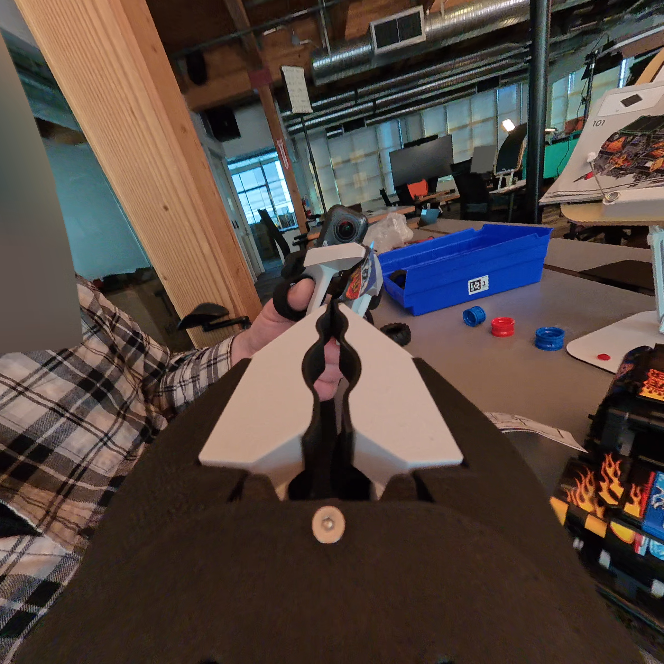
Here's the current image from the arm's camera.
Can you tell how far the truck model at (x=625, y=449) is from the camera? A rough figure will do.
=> 18 centimetres
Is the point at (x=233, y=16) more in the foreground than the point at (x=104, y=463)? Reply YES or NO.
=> NO
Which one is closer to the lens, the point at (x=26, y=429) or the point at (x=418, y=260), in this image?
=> the point at (x=26, y=429)
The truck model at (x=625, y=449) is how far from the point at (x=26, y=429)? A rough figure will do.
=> 40 centimetres
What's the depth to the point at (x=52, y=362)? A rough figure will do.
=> 23 centimetres
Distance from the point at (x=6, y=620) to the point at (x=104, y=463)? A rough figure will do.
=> 9 centimetres
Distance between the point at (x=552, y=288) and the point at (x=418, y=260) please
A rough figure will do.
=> 29 centimetres
